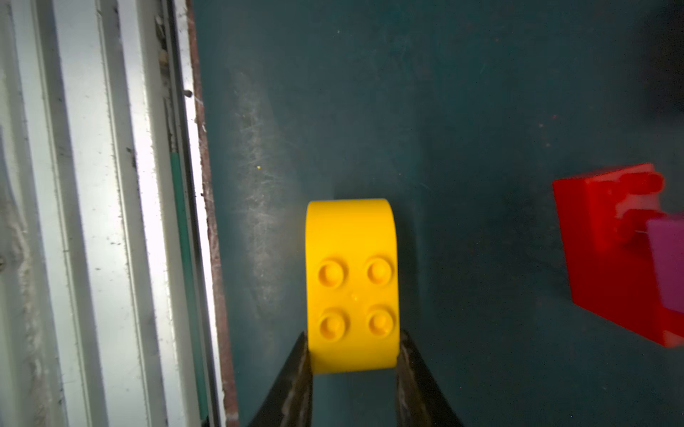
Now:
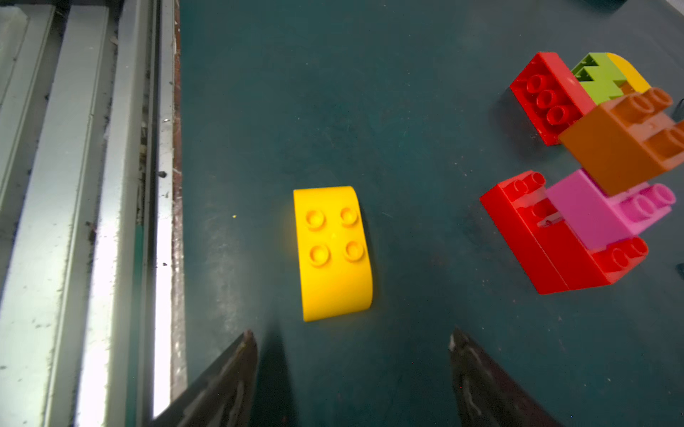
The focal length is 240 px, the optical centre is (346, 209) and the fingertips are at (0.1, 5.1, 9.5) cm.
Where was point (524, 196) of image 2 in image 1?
[615, 204]
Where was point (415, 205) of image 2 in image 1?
[464, 180]
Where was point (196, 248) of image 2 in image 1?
[224, 194]
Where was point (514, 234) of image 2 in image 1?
[579, 247]
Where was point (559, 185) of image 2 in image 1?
[669, 226]
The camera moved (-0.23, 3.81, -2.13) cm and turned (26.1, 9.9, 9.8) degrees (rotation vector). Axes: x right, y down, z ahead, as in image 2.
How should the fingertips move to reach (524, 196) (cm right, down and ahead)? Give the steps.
In image 1: (615, 204)
Lens distortion: small
With the camera's turn undone = (615, 204) rotated by (-26.1, -9.9, -9.8) degrees = (551, 271)
Parallax in y = 271 - 196 = 75 px
Pixels from centre = 271 - 209 = 62 px
Depth = (focal length × move down - pixels from centre × move ahead) / parallax = (240 × 3.81 - 62 × (-2.13)) / 75 = (914.4 - (-132.06)) / 75 = 1046.46 / 75 = 14.0 cm
Right of the camera = (x - centre x) × depth / focal length = (524 - 346) × 14.0 / 240 = 10.4 cm
Down from the camera = (y - centre y) × depth / focal length = (196 - 209) × 14.0 / 240 = -0.8 cm
From the fingertips = (right, down, depth) - fingertips = (10.4, -0.8, 14.0) - (0.1, 5.1, 9.5) = (10.3, -5.9, 4.5) cm
Between the fingers? no
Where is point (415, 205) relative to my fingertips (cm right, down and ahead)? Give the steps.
In image 1: (464, 180)
Lens distortion: small
With the camera's turn undone = (464, 180) rotated by (-26.1, -9.9, -9.8) degrees = (422, 274)
Parallax in y = 274 - 205 = 69 px
Pixels from centre = 274 - 209 = 65 px
Depth = (focal length × move down - pixels from centre × move ahead) / parallax = (240 × 3.81 - 65 × (-2.13)) / 69 = (914.4 - (-138.45)) / 69 = 1052.85 / 69 = 15.3 cm
Right of the camera = (x - centre x) × depth / focal length = (415 - 346) × 15.3 / 240 = 4.4 cm
Down from the camera = (y - centre y) × depth / focal length = (205 - 209) × 15.3 / 240 = -0.3 cm
From the fingertips = (right, down, depth) - fingertips = (4.4, -0.3, 15.3) - (0.1, 5.1, 9.5) = (4.3, -5.4, 5.8) cm
Between the fingers? no
